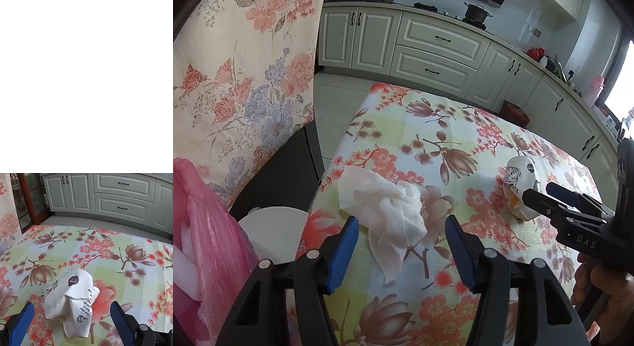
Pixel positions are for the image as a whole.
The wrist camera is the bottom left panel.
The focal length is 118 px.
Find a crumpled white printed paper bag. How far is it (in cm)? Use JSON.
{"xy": [71, 300], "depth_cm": 12.0}
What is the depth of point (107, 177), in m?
0.968
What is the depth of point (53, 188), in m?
1.357
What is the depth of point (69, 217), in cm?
168.6
